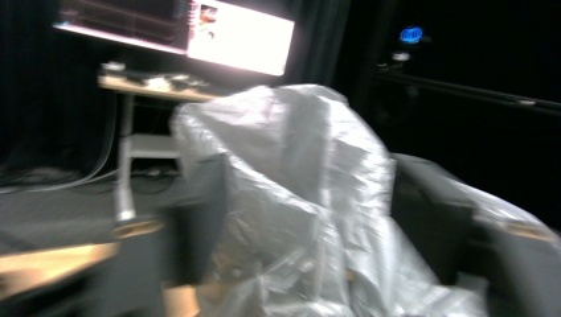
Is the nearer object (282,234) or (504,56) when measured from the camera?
(282,234)

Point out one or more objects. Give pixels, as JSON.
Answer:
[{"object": "grey plastic bag", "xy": [298, 204]}]

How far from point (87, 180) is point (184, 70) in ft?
2.991

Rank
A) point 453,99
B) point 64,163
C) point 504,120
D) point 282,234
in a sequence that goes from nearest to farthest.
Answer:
point 282,234 → point 504,120 → point 453,99 → point 64,163

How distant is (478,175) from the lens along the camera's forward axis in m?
1.058

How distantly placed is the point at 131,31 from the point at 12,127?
2.709 ft

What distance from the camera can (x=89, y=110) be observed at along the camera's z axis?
1545 millimetres

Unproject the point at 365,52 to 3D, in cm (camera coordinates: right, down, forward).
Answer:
(42.0, -52.9, 141.7)

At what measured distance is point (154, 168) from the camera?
2.029 metres

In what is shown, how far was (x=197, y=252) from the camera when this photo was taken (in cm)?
7.0

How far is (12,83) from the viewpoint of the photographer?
1382mm

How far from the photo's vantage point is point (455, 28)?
1136 mm

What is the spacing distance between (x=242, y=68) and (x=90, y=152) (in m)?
1.014

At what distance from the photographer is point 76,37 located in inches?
54.61

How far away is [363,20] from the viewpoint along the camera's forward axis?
1410 millimetres

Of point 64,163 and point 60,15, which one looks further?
point 64,163

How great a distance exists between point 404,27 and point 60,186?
200.8cm

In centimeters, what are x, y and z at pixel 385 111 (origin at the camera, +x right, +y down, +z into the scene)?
(51.2, -23.2, 140.2)
